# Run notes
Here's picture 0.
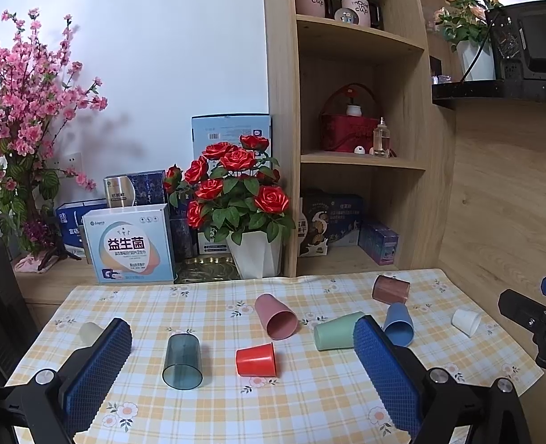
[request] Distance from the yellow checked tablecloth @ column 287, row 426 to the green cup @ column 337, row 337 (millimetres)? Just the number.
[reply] 203
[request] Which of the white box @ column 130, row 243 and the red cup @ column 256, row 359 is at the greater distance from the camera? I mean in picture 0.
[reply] white box
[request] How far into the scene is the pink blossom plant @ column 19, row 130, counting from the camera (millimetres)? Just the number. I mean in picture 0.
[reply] 563
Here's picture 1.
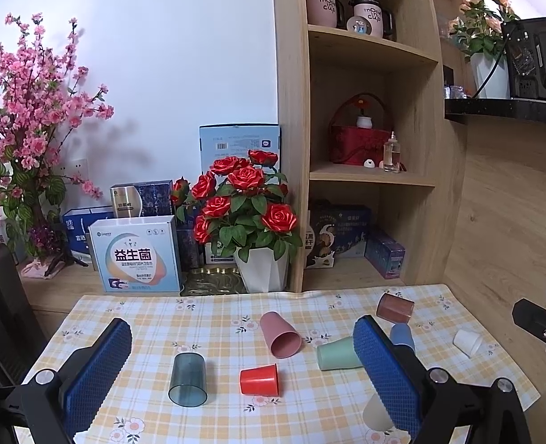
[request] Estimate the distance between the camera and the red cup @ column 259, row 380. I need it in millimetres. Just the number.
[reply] 428
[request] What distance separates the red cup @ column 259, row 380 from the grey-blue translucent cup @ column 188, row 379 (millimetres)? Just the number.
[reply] 126
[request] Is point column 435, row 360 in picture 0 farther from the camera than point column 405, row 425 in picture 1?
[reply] Yes.
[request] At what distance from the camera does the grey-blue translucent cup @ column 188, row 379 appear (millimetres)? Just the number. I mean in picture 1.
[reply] 403
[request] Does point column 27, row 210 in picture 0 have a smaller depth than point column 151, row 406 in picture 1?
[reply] No.
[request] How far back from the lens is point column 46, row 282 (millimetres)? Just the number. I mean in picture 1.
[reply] 780
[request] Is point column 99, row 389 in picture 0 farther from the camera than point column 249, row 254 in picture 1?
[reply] No.
